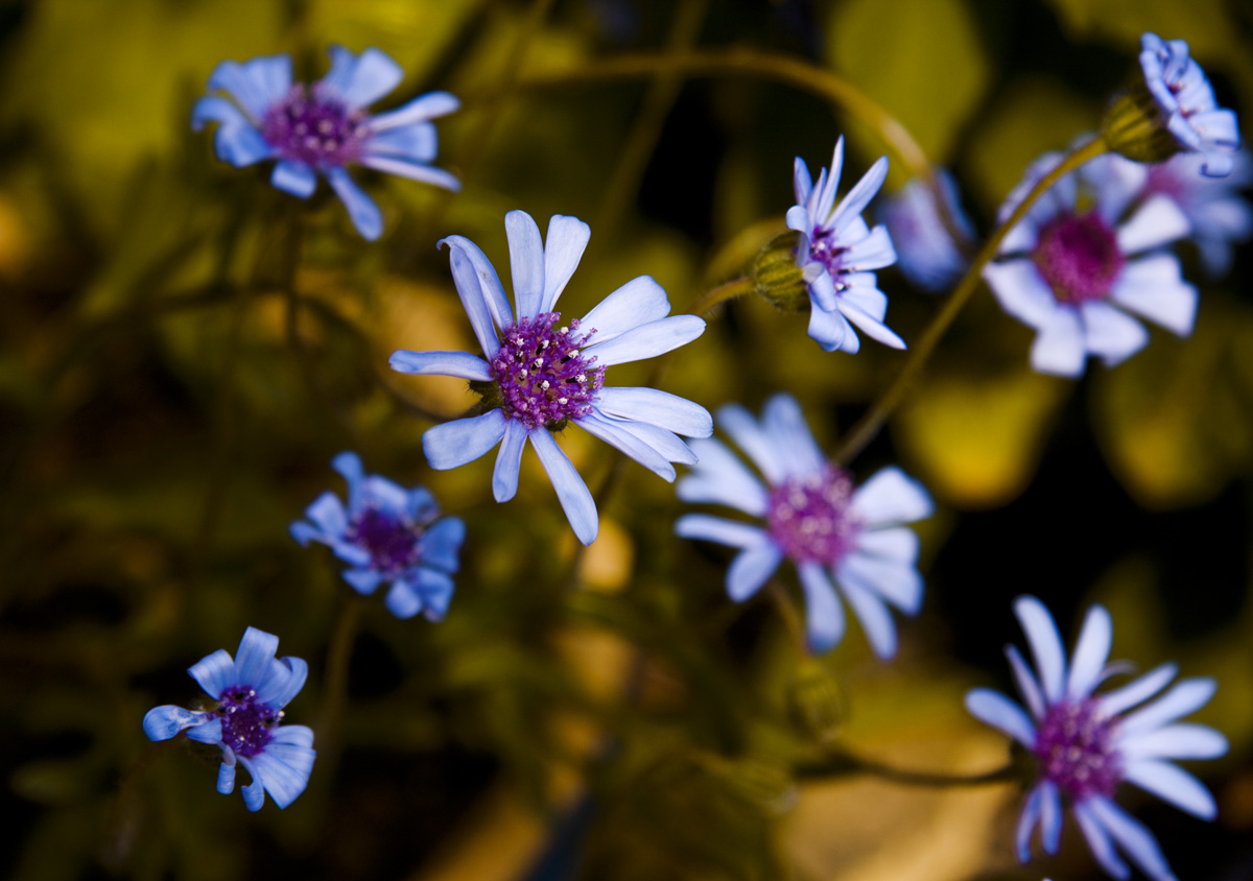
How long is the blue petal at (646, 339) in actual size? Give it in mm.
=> 11 mm.
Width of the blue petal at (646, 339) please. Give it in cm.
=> 0.3 cm.
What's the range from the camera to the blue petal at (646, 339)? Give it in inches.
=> 5.0 in.
